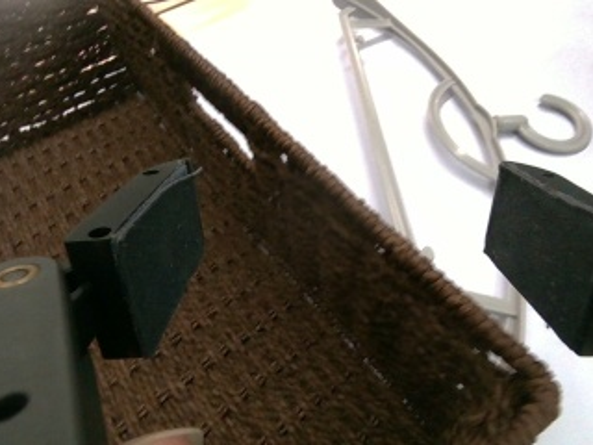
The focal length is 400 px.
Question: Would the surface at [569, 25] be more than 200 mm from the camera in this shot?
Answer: Yes.

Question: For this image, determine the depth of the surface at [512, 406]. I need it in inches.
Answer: About 4 in.

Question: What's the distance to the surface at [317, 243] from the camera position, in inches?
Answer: About 7 in.

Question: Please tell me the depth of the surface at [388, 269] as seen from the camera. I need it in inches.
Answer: About 6 in.

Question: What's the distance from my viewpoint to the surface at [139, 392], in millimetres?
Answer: About 219 mm.

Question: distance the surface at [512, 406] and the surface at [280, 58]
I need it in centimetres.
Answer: About 36 cm.

